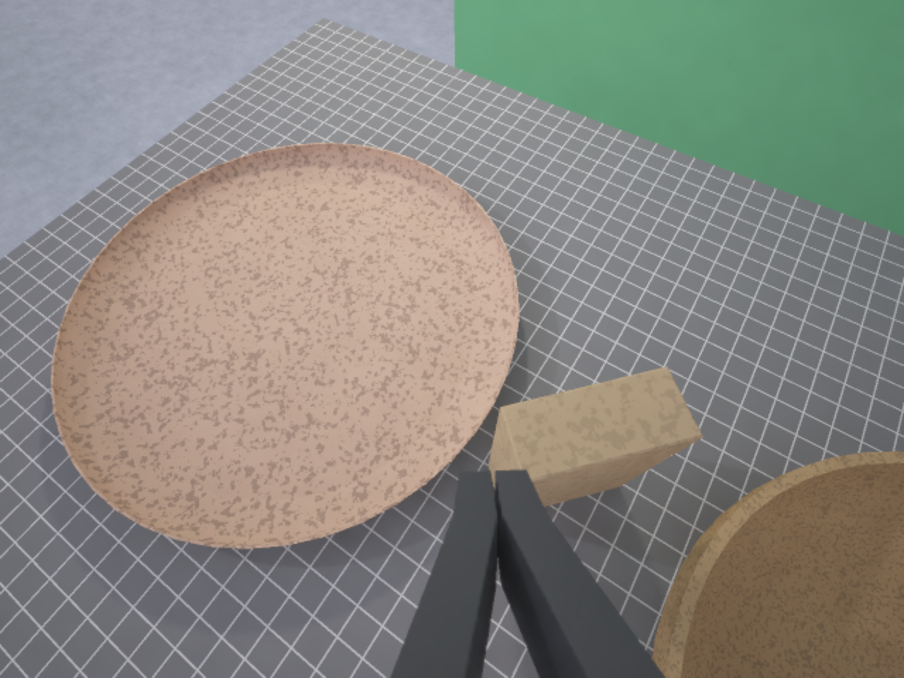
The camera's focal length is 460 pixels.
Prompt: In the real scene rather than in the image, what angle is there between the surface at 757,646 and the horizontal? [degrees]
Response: 0

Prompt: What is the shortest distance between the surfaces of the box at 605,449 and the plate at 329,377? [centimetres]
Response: 1.3

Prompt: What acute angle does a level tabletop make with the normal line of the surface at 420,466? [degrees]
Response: 64

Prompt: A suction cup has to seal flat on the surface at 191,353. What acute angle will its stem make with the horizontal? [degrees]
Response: 90

